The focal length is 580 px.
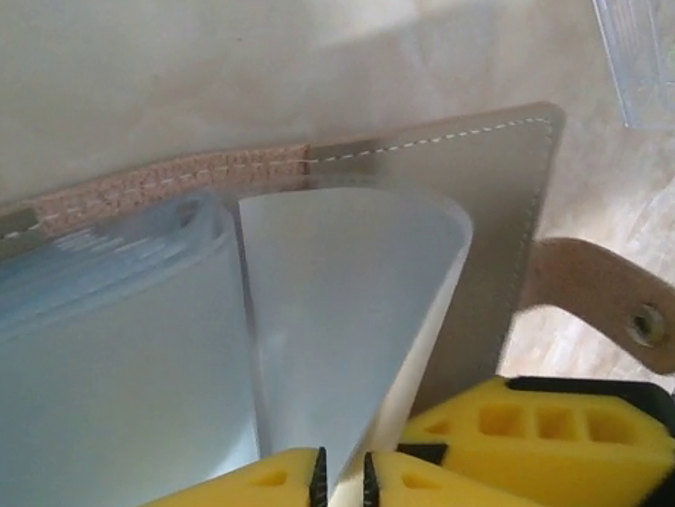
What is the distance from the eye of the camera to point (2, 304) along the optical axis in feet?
0.252

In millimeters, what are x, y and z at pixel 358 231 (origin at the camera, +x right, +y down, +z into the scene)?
(4, -4, 106)

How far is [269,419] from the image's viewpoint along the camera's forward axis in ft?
0.400

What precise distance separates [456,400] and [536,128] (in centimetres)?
6.5

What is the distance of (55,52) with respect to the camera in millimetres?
74

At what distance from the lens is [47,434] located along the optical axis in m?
0.085

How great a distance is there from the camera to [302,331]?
0.114 m

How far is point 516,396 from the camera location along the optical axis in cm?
13.8

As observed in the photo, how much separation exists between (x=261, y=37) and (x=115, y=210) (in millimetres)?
36

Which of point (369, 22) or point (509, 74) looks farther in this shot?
point (509, 74)

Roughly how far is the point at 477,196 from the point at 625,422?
61 millimetres

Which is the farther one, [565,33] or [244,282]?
[565,33]

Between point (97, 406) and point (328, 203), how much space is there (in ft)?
0.168

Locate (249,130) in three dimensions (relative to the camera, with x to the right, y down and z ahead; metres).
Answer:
(-0.015, -0.021, 0.100)

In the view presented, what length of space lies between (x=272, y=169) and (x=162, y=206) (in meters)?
0.022

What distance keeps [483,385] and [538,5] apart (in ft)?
0.325

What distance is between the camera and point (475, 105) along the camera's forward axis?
0.146 m

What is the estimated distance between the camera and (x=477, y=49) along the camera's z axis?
0.138 meters

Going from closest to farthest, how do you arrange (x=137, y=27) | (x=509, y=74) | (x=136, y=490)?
(x=137, y=27) < (x=136, y=490) < (x=509, y=74)

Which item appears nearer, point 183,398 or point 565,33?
point 183,398

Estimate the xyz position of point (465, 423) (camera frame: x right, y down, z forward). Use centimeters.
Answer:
(2.9, 3.9, 13.1)

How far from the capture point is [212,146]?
0.096 m

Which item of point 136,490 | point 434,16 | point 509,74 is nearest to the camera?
point 136,490
